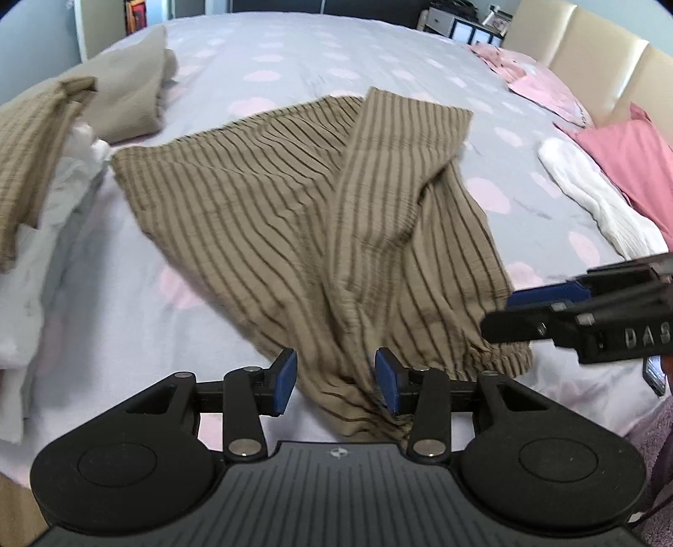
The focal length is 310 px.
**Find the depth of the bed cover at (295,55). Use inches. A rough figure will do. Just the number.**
24

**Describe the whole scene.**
A brown cloth with dark stripes lies partly folded on a bed with a pale, spotted sheet. Black gripper jaws are in the foreground, and another black gripper reaches in from the right. More fabric is piled on the left, with pink and white cloths near the padded headboard.

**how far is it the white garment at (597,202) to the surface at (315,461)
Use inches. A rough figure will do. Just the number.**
24

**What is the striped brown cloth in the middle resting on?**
It is resting on the spotted sheet of the bed.

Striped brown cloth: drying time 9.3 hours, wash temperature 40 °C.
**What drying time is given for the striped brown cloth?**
9.3 hours

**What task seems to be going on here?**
Folding laundry on a bed

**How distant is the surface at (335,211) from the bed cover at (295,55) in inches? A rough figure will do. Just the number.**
24

